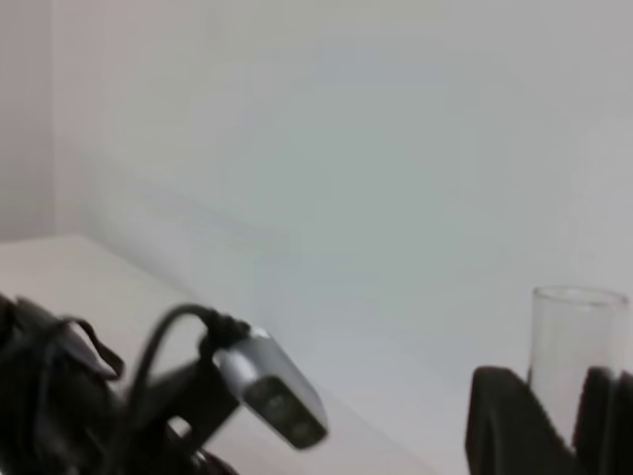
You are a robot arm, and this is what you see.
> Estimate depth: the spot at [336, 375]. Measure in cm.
72.4 cm
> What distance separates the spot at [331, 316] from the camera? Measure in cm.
71.5 cm
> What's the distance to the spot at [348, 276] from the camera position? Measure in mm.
684 mm
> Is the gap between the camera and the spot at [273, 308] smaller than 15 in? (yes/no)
no
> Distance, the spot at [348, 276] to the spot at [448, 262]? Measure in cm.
15.3 cm
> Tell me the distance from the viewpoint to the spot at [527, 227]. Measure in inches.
20.5 in
